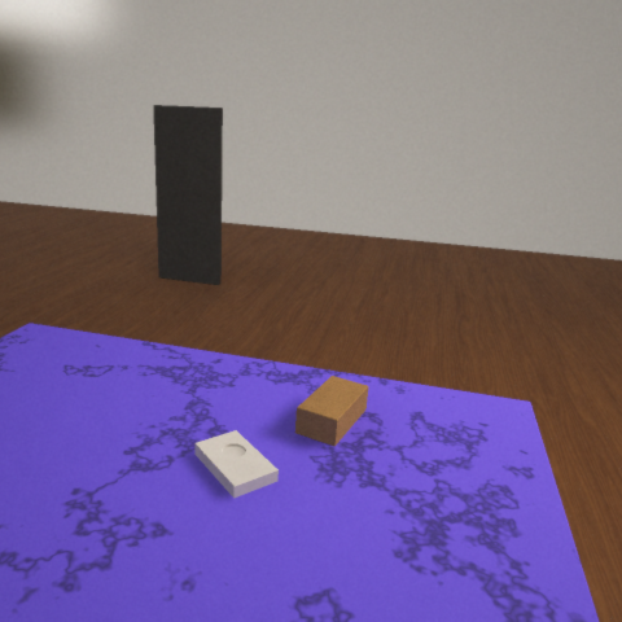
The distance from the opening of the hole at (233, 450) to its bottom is 3 mm.
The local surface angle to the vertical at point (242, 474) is 89 deg.
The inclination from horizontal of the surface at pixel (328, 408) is 1 deg.
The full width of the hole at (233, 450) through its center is 23 mm.
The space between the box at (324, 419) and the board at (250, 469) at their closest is 59 mm.
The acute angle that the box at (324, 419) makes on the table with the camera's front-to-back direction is 25 deg.
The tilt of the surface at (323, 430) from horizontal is 90 deg.
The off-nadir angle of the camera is 70 deg.
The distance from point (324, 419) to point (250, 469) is 96 mm.
